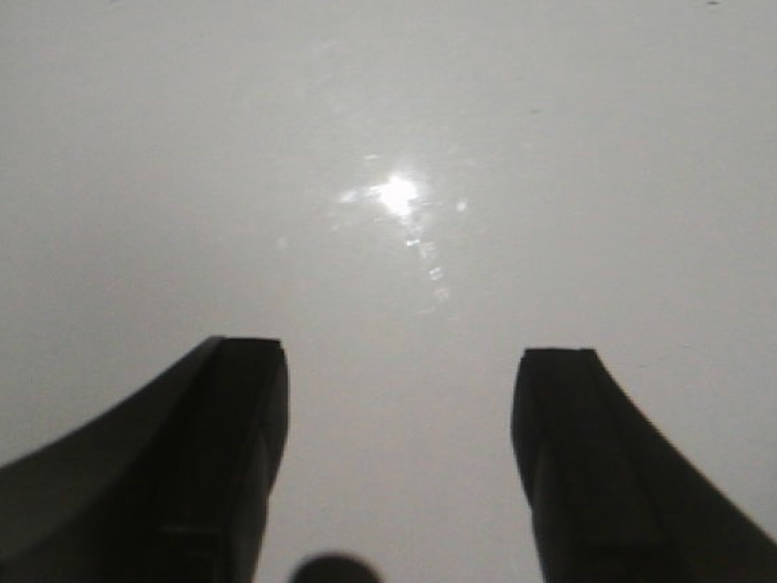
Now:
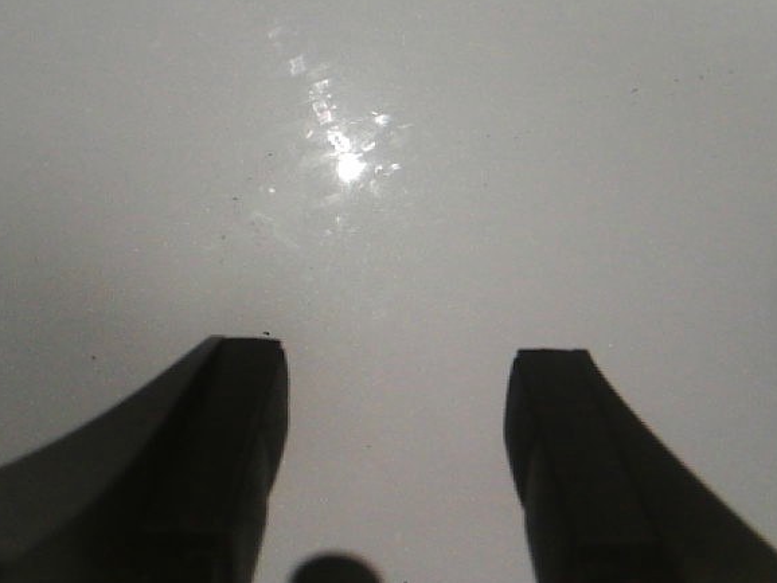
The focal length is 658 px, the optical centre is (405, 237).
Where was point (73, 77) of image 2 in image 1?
hidden
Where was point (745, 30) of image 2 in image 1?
[710, 300]
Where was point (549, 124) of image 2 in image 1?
hidden
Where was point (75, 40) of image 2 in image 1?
hidden
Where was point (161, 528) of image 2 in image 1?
on the gripper
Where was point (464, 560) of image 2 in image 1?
out of view
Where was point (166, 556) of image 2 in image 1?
on the gripper
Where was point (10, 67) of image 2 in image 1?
hidden
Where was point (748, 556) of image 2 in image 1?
on the gripper
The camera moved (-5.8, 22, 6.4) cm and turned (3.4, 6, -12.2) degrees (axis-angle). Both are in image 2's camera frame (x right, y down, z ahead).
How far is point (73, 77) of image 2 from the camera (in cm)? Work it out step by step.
In image 1: hidden, so can't triangulate
Estimated depth ≈ 34.6 cm
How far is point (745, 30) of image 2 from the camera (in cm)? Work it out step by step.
In image 1: (710, 300)
Lens distortion: small
Without the rotation = (710, 300) rotated by (-3.4, -6, 12.2) degrees = (610, 390)
Disparity in y = 390 - 30 = 360 px
Pixels from centre = 390 - 237 = 153 px
Depth = (focal length · move down - pixels from centre · move ahead) / disparity = (658 · 22 - 153 · 6.4) / 360 = (14476 - 979.2) / 360 = 13496.8 / 360 = 37.5 cm
